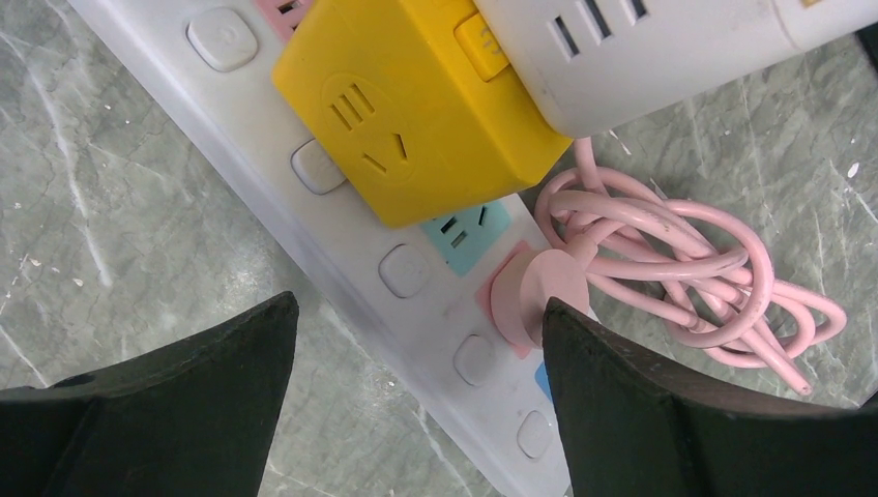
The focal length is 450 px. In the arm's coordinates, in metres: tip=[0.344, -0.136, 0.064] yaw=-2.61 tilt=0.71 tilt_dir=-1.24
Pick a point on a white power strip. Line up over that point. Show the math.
White power strip: at (367, 263)
Where the gripper would land: (419, 303)
Error right in the picture: about -0.017 m
Error up in the picture: about 0.017 m
Picture right, in the arm's axes = (cos(yaw), sin(yaw)) = (cos(-2.61), sin(-2.61)) = (-0.862, -0.507)
Picture up, in the arm's axes = (-sin(yaw), cos(yaw)) = (0.507, -0.862)
Move = error right * picture right + error up * picture up = -0.017 * (-0.862, -0.507) + 0.017 * (0.507, -0.862) = (0.023, -0.006) m
New position = tip + move = (0.344, -0.136) + (0.023, -0.006) = (0.367, -0.142) m
Length of the move = sqrt(0.023^2 + (-0.006)^2) = 0.024 m
Lined up already (within 0.02 m)? 0.024 >= 0.02, so no
